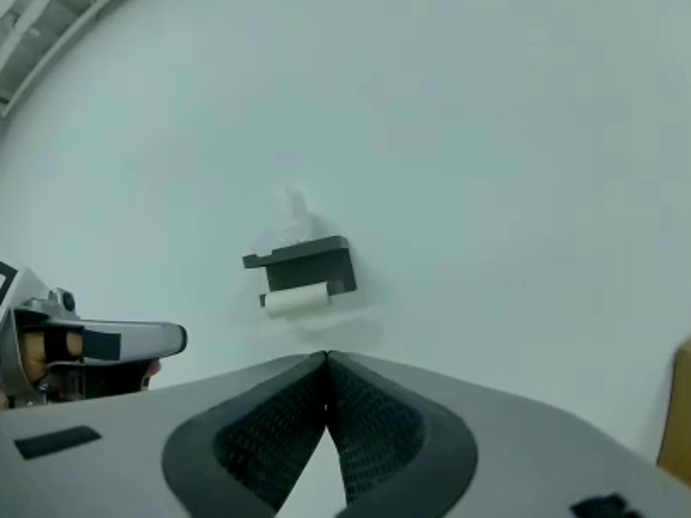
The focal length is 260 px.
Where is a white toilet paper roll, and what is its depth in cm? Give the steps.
Position in the image: (298, 300)
Opposite edges: (265, 306), (329, 294)
Span in pixels = √((329 - 265)² + (306 - 294)²) = 65 px
True span ≈ 10.2 cm
Distance = focal length · true span / span in pixels = 260 · 10.2 / 65 = 40.8 cm
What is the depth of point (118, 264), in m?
0.59
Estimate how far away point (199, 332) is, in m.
0.52
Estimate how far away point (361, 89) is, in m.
0.51
